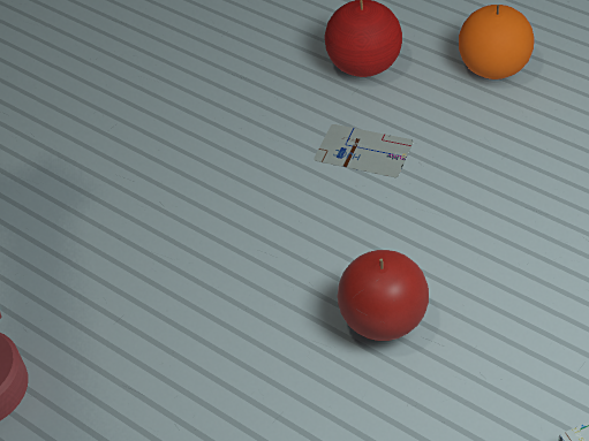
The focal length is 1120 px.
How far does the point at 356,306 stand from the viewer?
2.936 ft

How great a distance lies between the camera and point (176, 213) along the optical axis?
1.056 meters

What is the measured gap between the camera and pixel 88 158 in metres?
1.118

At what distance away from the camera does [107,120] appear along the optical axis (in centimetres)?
115.4

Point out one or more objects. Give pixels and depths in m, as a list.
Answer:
- card (363, 150): 1.090 m

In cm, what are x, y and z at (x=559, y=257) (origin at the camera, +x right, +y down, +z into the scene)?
(23.4, 3.2, 97.8)

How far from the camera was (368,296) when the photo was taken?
35.01 inches

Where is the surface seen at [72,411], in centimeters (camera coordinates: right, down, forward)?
(-18.0, 15.5, 91.7)

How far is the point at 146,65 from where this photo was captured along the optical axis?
1209 mm

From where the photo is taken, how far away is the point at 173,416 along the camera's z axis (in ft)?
2.967

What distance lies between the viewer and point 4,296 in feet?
3.303
